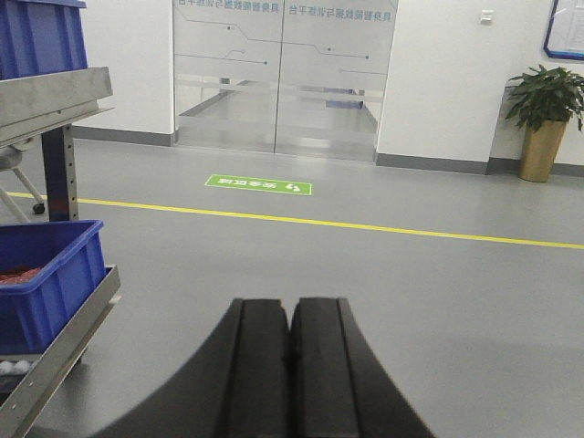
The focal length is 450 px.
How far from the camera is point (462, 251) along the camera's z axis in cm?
241.3

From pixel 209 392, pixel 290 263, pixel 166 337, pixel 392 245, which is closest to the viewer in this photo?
pixel 209 392

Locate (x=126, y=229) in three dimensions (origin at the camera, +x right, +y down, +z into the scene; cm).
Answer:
(-82.7, 15.8, 235.6)

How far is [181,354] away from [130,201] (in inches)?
58.60

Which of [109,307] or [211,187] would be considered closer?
[109,307]

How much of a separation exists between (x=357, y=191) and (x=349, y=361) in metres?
3.198

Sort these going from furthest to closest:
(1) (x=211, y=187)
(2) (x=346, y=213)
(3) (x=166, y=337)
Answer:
(1) (x=211, y=187)
(2) (x=346, y=213)
(3) (x=166, y=337)

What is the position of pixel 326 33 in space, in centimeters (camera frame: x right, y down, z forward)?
(35.4, -139.0, 375.1)

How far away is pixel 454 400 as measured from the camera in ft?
4.539

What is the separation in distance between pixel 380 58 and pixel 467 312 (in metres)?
2.536

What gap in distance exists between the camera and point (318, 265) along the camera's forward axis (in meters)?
2.146

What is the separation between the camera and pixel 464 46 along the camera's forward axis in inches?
144.56

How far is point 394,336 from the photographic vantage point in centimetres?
166.1

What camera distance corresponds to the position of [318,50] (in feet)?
12.454

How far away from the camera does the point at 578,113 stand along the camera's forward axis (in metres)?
3.679

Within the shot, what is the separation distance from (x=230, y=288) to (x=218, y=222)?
28.19 inches

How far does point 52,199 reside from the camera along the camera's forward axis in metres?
1.215

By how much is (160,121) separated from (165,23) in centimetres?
82.7

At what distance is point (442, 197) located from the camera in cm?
325.4

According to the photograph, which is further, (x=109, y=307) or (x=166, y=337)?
(x=166, y=337)

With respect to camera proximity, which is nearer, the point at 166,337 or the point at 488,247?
the point at 166,337

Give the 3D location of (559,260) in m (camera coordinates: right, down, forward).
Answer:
(1.468, 0.325, 2.399)

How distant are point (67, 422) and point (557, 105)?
3.880m
